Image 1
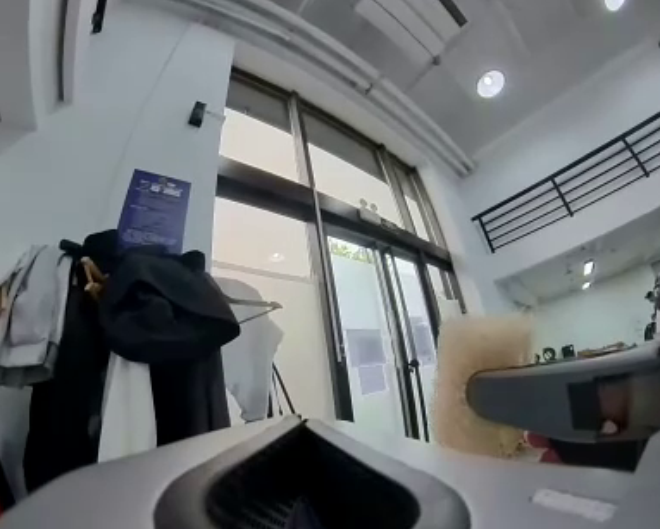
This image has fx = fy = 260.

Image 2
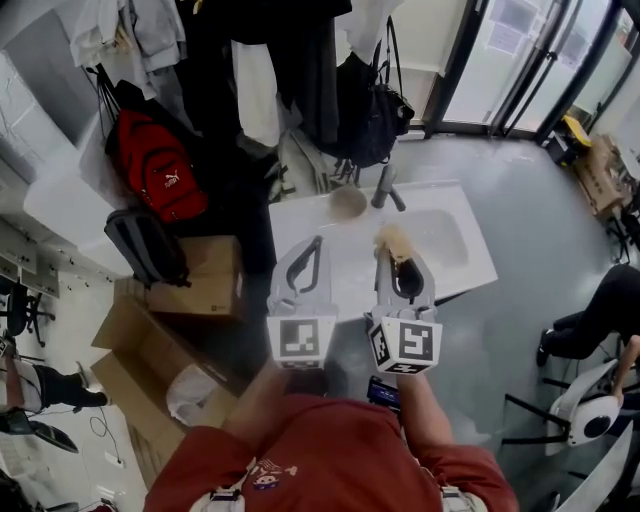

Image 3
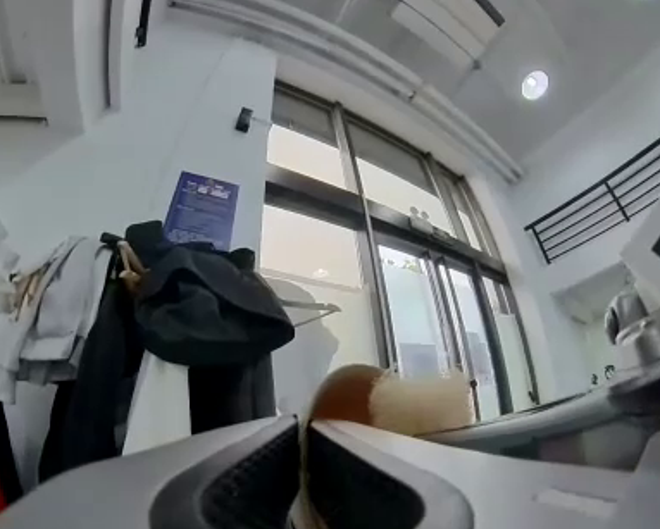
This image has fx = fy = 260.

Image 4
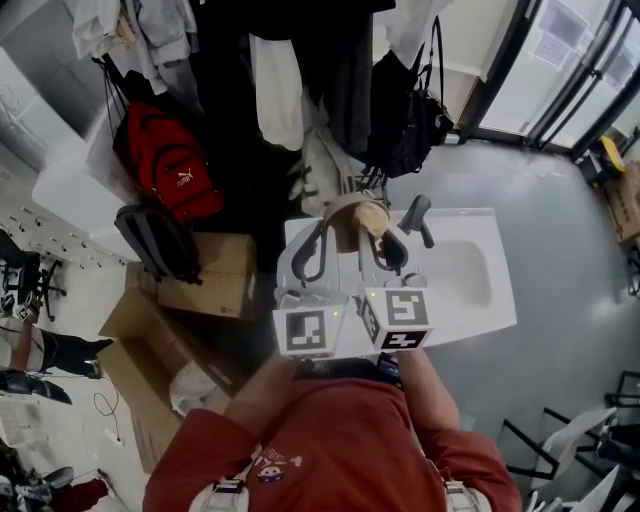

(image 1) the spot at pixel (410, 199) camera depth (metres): 4.26
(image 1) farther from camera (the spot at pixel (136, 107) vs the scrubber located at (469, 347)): spot at pixel (136, 107)
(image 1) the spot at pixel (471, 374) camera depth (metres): 0.13
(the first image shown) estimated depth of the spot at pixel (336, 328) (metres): 1.88
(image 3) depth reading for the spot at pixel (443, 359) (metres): 2.04
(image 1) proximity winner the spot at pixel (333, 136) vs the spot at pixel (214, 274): spot at pixel (214, 274)
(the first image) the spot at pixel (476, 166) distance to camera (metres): 5.34
